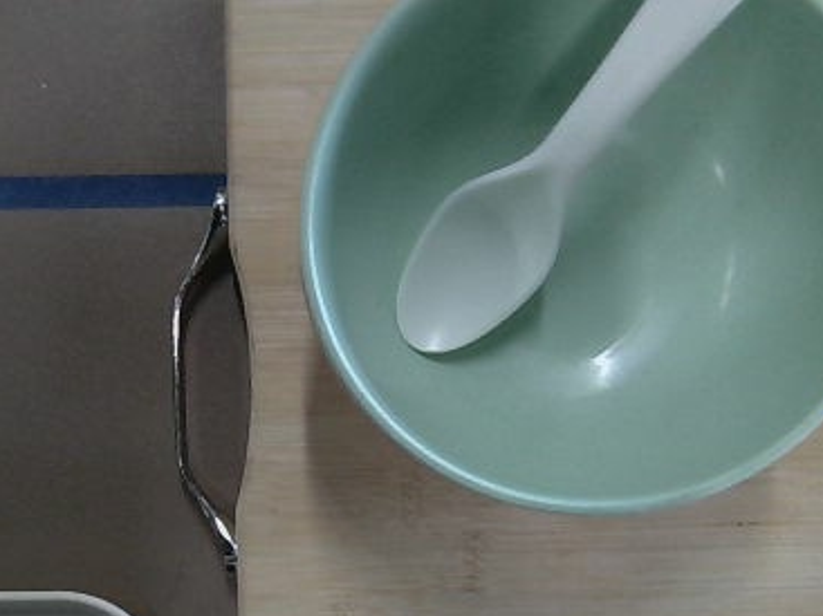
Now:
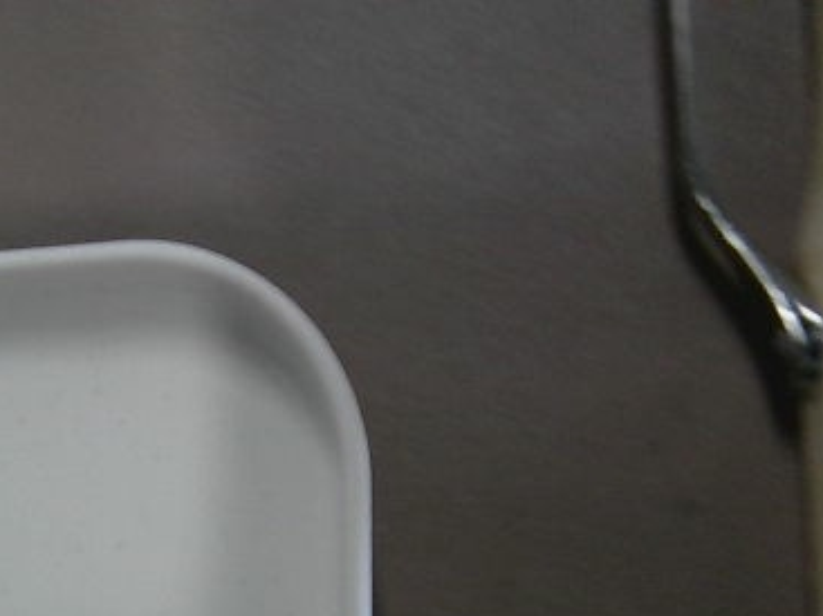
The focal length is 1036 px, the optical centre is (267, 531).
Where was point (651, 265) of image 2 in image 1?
[169, 502]
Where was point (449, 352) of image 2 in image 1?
[66, 541]
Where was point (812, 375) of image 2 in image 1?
[233, 572]
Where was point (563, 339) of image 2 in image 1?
[125, 537]
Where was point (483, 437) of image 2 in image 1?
[83, 587]
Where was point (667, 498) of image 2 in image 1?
out of view
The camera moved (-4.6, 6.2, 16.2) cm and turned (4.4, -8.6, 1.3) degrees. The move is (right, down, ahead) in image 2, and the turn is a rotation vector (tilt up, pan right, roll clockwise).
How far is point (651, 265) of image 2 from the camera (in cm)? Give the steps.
Same point in image 1: (169, 502)
Lens distortion: small
With the camera's turn undone = (169, 502) rotated by (-4.4, 8.6, -1.3) degrees = (325, 582)
Parallax in x = 325 − 651 = -326 px
Pixels from centre = 325 − 267 = 58 px
Depth = (focal length × move right − pixels from centre × move ahead) / parallax = (1036 × (-4.6) − 58 × 16.2) / (-326) = (-4765.6 − 939.6) / (-326) = -5705.2 / (-326) = 17.5 cm
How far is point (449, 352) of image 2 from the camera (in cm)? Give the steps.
Same point in image 1: (66, 541)
Lens distortion: small
With the camera's turn undone = (66, 541) rotated by (-4.4, 8.6, -1.3) degrees = (225, 623)
Parallax in y = 623 − 352 = 271 px
Pixels from centre = 623 − 531 = 92 px
Depth = (focal length × move down − pixels from centre × move ahead) / parallax = (1036 × 6.2 − 92 × 16.2) / 271 = (6423.2 − 1490.4) / 271 = 4932.8 / 271 = 18.2 cm
